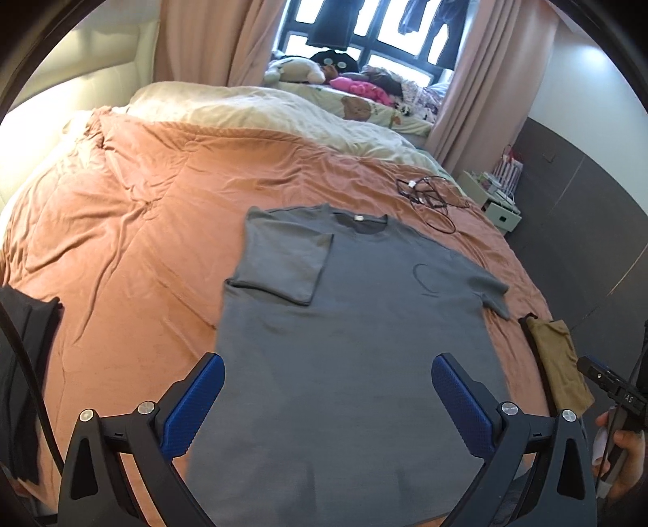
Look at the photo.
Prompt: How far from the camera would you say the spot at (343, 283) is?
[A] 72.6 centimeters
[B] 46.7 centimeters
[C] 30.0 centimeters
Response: [B]

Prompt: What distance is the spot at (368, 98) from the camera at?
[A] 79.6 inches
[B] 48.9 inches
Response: [B]

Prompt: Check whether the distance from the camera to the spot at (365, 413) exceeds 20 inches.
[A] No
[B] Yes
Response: [A]

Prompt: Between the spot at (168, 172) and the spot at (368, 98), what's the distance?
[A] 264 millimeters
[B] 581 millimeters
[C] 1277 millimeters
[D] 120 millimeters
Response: [C]

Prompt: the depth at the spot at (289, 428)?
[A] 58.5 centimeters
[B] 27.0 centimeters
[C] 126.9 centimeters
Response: [B]

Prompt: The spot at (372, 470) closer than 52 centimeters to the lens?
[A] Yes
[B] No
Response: [A]

